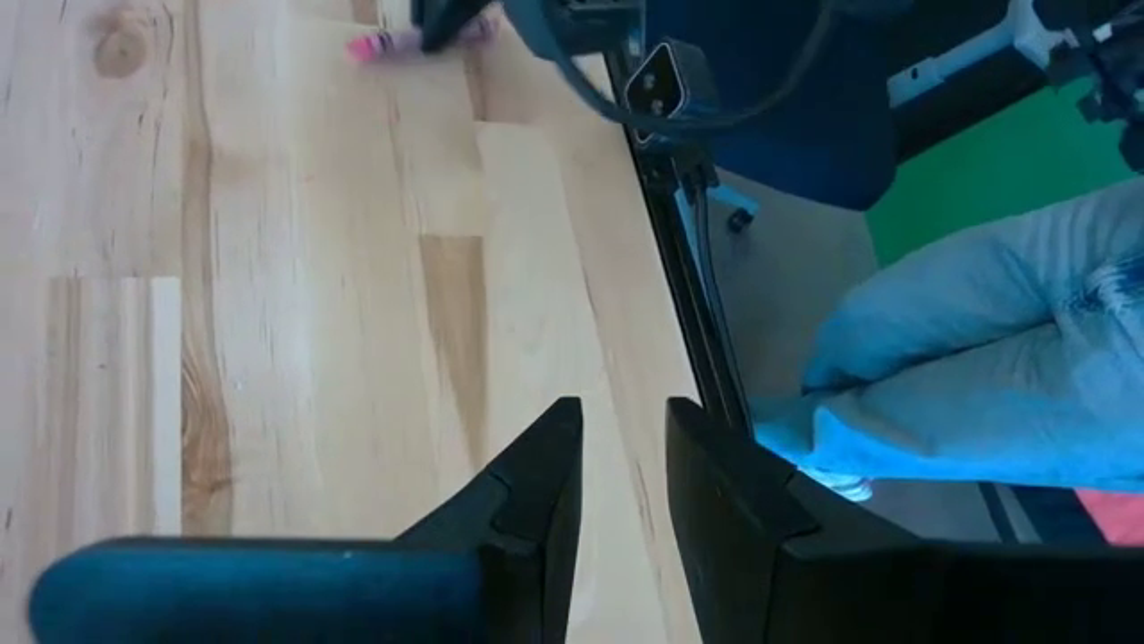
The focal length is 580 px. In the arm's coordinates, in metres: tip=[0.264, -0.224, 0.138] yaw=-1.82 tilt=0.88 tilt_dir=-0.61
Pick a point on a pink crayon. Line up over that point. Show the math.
Pink crayon: at (386, 45)
Going straight down, the gripper lands at: (457, 526)
Offset right in the picture ≈ -0.064 m
Offset up in the picture ≈ 0.238 m
Picture right, in the arm's axes = (cos(yaw), sin(yaw)) = (cos(-1.82), sin(-1.82)) = (-0.247, -0.969)
Picture up, in the arm's axes = (-sin(yaw), cos(yaw)) = (0.969, -0.247)
Move = offset right × picture right + offset up × picture up = -0.064 × (-0.247, -0.969) + 0.238 × (0.969, -0.247) = (0.246, 0.003) m
Goal = tip + move = (0.264, -0.224) + (0.246, 0.003) = (0.510, -0.221) m
Distance to move = √(0.246² + 0.003²) = 0.246 m
Lined up to begin with (within 0.02 m)? 0.246 ≥ 0.02, so no
